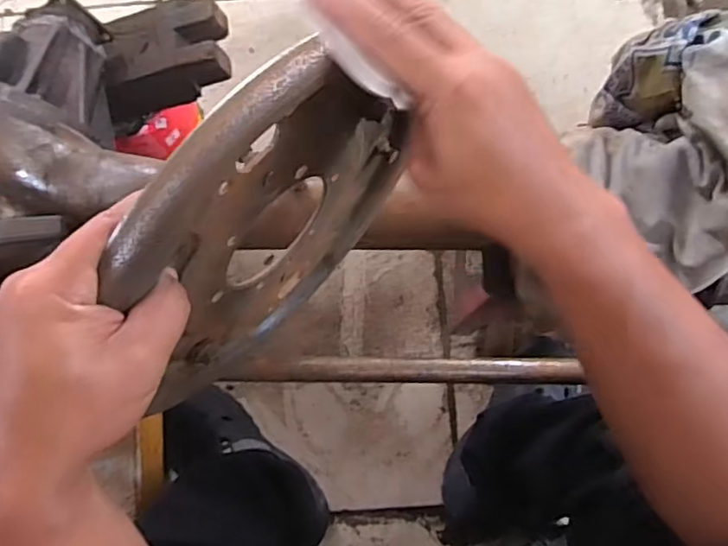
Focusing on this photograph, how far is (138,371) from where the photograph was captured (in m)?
0.263

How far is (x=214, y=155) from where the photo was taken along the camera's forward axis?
0.250 meters

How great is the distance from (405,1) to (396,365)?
29.7cm

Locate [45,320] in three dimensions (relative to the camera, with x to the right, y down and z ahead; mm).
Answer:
(-130, 20, 241)

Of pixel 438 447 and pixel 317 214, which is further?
pixel 438 447

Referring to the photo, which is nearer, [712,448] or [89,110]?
[712,448]

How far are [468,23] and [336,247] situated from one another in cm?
58.7

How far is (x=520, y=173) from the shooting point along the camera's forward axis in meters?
0.270

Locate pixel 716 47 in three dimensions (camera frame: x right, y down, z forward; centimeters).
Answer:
(26.1, -16.7, 44.0)

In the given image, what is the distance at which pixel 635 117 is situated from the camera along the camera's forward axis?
51.8cm

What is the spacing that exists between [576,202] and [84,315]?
225 mm

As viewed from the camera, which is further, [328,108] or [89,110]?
[89,110]

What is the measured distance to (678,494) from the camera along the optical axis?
30.9cm

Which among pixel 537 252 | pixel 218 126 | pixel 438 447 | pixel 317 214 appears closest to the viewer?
pixel 218 126

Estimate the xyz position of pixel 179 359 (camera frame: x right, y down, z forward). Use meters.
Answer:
(-0.129, 0.061, 0.415)

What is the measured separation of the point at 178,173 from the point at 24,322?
87 millimetres

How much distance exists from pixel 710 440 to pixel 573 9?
82.5 centimetres

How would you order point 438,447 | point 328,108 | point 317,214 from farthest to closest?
point 438,447 > point 317,214 > point 328,108

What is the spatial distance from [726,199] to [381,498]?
1.811 feet

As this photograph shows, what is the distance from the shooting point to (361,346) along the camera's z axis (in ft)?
2.742

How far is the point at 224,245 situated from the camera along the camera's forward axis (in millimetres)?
340

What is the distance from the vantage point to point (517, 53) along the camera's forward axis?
923 mm

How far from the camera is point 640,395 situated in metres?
0.296
